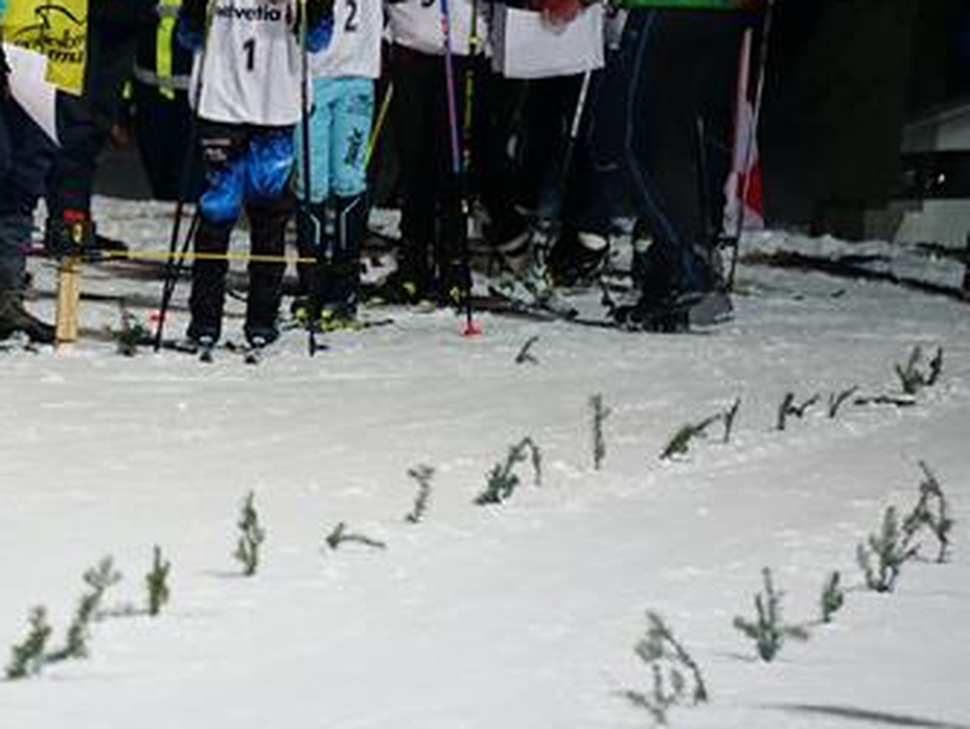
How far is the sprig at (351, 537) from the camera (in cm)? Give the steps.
Endpoints: (325, 544), (386, 543)
Actual size ≈ 13.2 cm
Size in pixels = √((386 - 325)² + (544 - 543)²) = 61 px
Focal length ≈ 12070 px
Depth = focal length · actual size / size in pixels = 12070 · 13.2 / 61 = 2611.9 cm
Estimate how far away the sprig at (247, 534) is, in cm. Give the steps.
Endpoints: (253, 491), (245, 577)
Actual size ≈ 18.1 cm
Size in pixels = √((253 - 245)² + (577 - 491)²) = 86 px
Depth = focal length · actual size / size in pixels = 12070 · 18.1 / 86 = 2540.3 cm
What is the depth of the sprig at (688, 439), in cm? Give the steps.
Endpoints: (707, 416), (665, 459)
Actual size ≈ 14.3 cm
Size in pixels = √((707 - 665)² + (459 - 416)²) = 60 px
Depth = focal length · actual size / size in pixels = 12070 · 14.3 / 60 = 2876.7 cm
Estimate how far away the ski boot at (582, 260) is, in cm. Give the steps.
Endpoints: (547, 260), (606, 260)
Actual size ≈ 19.2 cm
Size in pixels = 606 - 547 = 59 px
Depth = focal length · actual size / size in pixels = 12070 · 19.2 / 59 = 3927.9 cm
